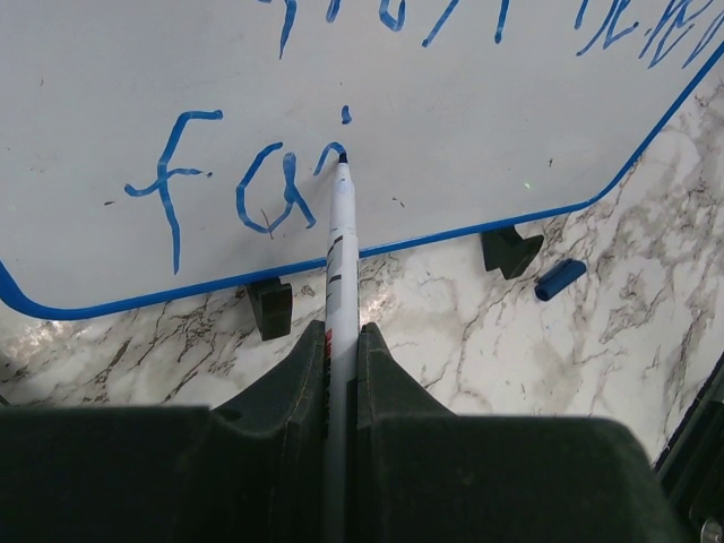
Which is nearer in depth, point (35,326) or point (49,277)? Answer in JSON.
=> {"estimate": "point (49,277)"}
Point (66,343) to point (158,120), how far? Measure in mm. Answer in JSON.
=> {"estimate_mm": 106}
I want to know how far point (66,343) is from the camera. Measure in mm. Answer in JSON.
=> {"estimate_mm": 172}
